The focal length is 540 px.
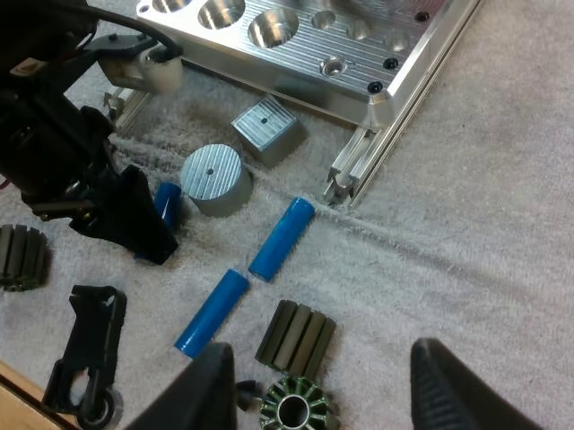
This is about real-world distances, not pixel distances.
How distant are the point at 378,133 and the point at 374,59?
52 millimetres

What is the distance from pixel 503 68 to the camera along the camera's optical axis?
0.425 metres

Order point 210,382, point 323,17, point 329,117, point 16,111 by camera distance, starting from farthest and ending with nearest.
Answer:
point 329,117 → point 323,17 → point 16,111 → point 210,382

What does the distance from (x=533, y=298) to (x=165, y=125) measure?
12.70 inches

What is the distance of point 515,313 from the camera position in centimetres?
34.2

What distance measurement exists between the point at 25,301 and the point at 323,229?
0.783 ft

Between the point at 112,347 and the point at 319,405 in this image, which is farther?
the point at 112,347

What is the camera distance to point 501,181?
38.4cm

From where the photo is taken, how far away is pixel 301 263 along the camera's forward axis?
15.38 inches

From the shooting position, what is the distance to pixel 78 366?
1.239 feet

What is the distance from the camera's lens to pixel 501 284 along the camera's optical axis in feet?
1.152

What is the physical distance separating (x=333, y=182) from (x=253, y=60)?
4.39 inches

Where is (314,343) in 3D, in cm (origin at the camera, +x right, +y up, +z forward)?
(1.2, -7.3, 33.3)

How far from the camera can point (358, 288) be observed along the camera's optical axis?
1.222 ft

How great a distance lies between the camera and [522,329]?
336 millimetres

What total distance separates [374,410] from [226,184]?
0.186m

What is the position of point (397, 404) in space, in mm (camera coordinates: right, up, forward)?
(63, -110, 334)

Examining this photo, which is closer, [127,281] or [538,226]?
[538,226]

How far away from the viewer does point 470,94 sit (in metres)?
0.422

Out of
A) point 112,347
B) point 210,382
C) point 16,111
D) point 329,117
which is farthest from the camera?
point 329,117

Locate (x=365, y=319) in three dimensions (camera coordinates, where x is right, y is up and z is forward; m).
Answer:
(0.047, -0.063, 0.362)

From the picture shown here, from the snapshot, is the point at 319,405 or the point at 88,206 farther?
the point at 88,206

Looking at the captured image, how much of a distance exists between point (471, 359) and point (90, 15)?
0.292m
